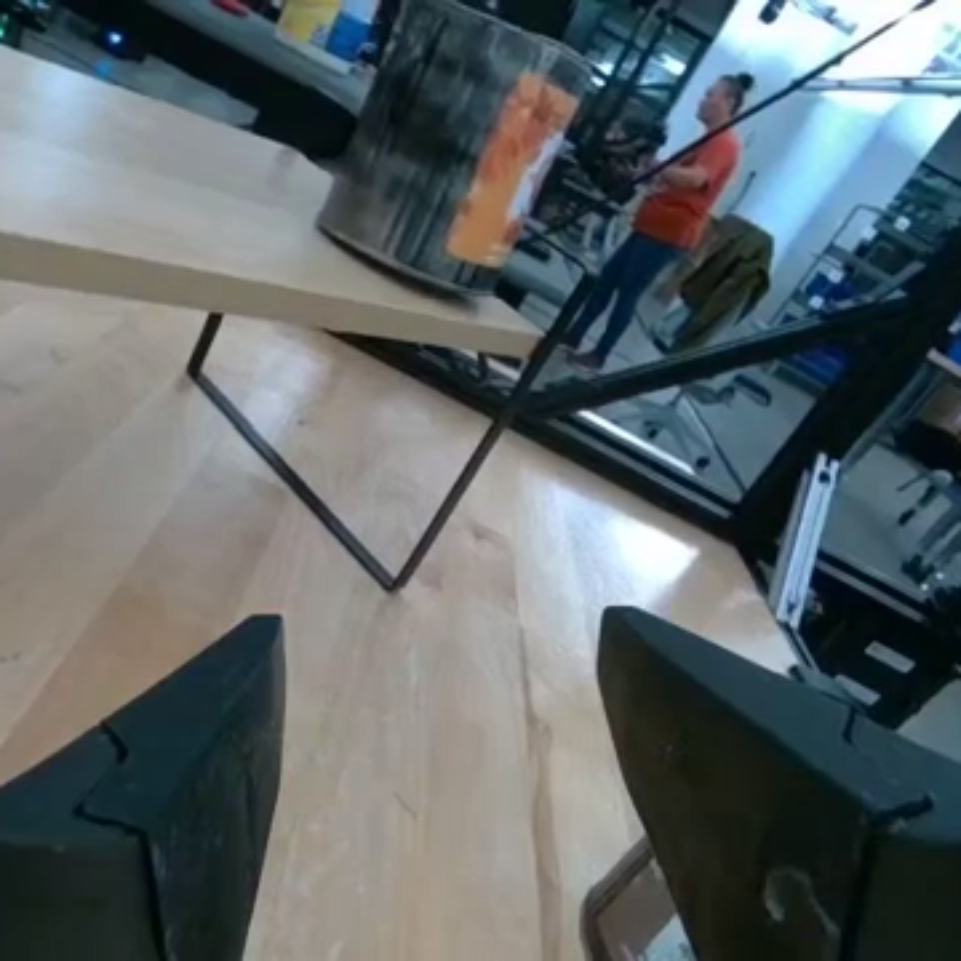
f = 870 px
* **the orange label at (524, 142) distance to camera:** 0.276 meters.
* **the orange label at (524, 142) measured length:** 0.060 meters.
